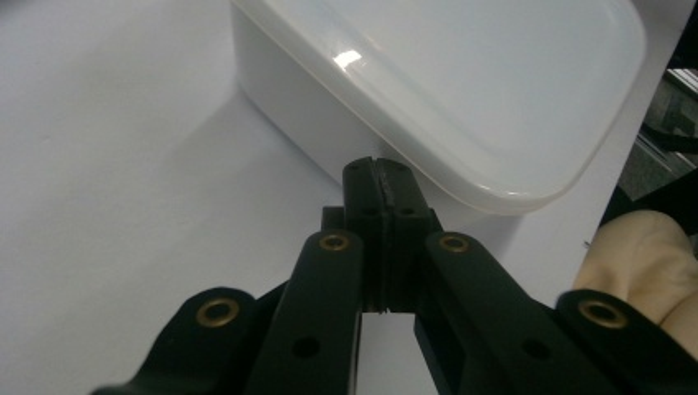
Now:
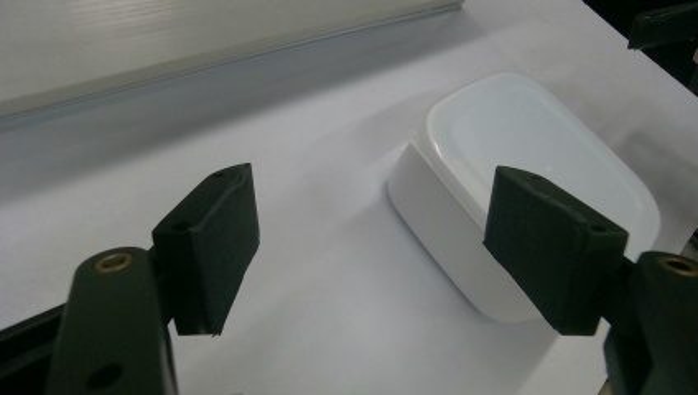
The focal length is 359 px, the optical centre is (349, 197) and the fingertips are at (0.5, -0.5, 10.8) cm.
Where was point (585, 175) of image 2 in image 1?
out of view
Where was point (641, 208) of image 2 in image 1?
[615, 23]
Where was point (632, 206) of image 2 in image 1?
[604, 22]
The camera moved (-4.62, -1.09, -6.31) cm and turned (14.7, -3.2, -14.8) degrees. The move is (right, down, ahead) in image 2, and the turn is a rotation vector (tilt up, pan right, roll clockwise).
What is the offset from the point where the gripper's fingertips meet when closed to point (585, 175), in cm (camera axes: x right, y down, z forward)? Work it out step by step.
Same point in image 1: out of view, so can't triangulate
Estimated depth ≈ 19.2 cm
Right of the camera ≈ 12.8 cm
Down from the camera ≈ -1.2 cm
From the fingertips = (right, down, depth) - fingertips = (12.8, -1.2, 19.2) - (0.5, -0.5, 10.8) = (12.3, -0.7, 8.4) cm
Would closing now pinch that exact spot? no
